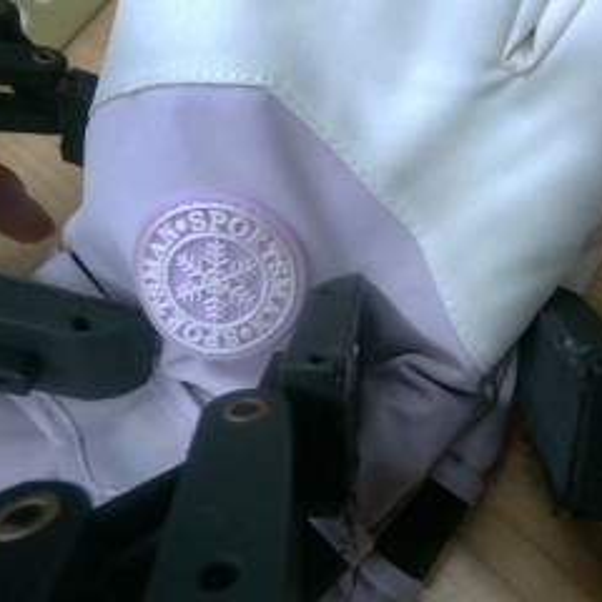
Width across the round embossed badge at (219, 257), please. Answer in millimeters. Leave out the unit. 27
